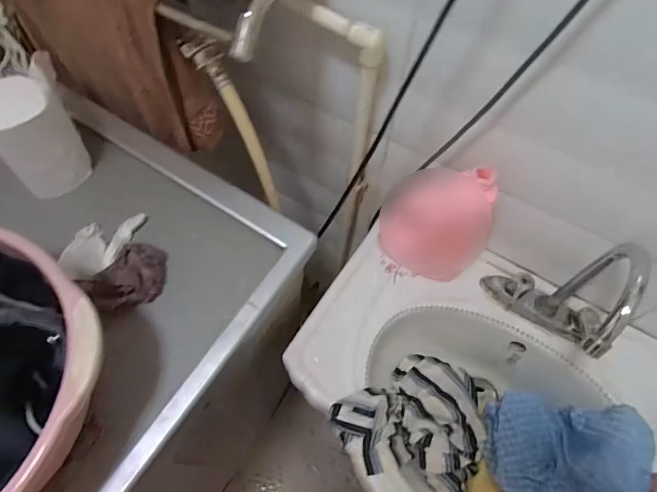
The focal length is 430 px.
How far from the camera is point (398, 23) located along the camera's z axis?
0.50 m

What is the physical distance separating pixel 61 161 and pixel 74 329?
0.873 ft

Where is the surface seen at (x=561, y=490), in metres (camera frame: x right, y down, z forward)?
(0.311, 0.327, 0.585)

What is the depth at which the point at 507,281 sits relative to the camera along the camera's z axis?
0.69m

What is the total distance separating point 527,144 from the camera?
54.5 cm

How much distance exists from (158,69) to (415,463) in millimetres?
622

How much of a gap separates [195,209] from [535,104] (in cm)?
45.3

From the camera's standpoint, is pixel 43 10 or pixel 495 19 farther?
pixel 43 10

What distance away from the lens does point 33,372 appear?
1.293ft

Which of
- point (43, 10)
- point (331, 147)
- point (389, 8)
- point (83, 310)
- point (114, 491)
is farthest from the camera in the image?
point (331, 147)

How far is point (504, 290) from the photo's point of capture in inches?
26.80

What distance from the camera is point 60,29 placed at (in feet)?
1.94

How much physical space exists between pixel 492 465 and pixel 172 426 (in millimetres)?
427

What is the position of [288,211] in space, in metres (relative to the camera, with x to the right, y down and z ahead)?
(-0.087, -0.076, 0.923)

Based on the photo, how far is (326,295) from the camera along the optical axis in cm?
66.3

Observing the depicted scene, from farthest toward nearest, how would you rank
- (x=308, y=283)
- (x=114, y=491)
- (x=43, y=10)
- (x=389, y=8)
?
(x=308, y=283), (x=43, y=10), (x=389, y=8), (x=114, y=491)

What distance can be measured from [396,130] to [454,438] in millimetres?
451

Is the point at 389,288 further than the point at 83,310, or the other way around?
the point at 389,288

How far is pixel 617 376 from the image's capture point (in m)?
0.66

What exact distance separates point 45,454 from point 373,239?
0.53 meters

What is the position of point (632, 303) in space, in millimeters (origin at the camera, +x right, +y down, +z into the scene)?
(311, 58, 447)

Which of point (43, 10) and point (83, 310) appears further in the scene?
point (43, 10)

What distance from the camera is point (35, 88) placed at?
477 mm
